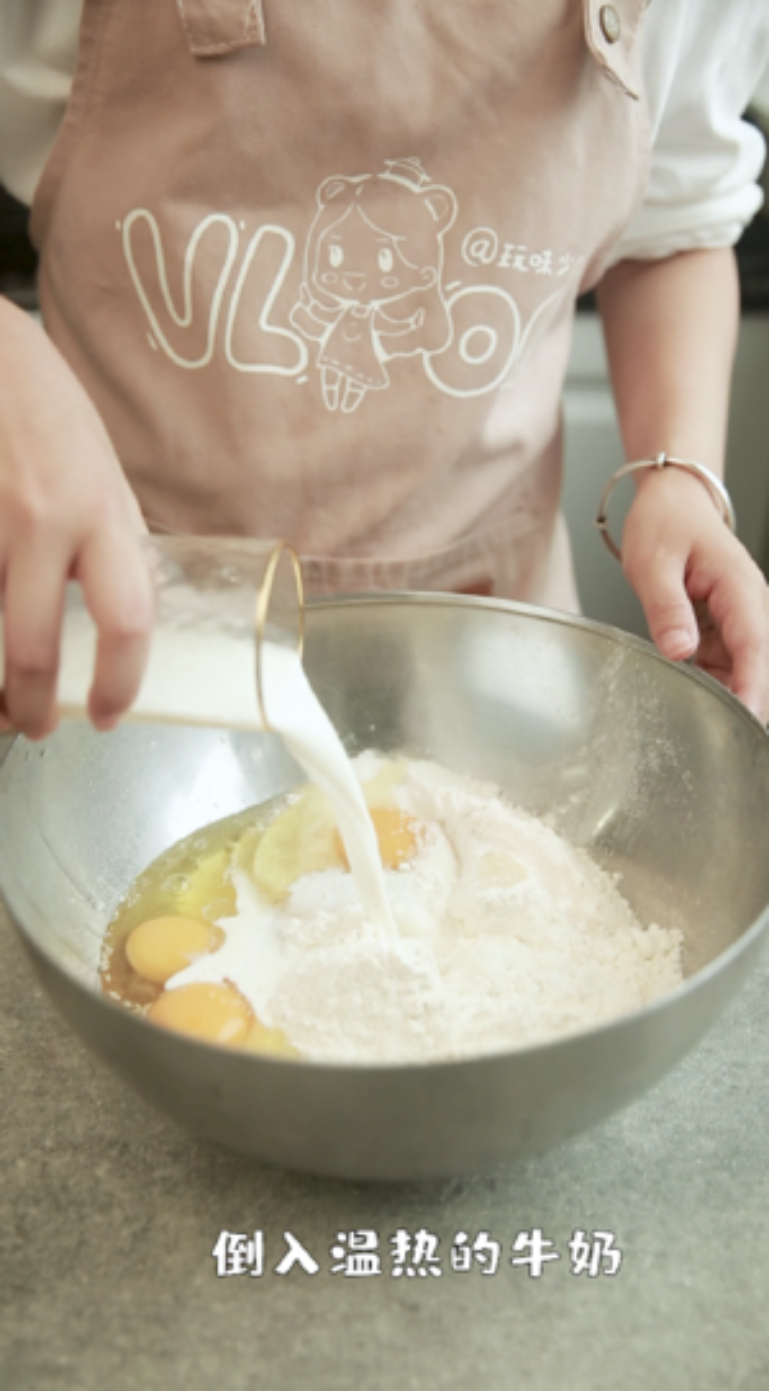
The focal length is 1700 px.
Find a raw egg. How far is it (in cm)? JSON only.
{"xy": [203, 1013], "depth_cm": 66.0}
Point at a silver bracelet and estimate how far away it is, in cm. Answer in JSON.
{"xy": [662, 464], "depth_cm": 84.4}
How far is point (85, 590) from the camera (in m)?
0.554
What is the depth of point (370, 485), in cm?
82.5
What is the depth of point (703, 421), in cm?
87.5
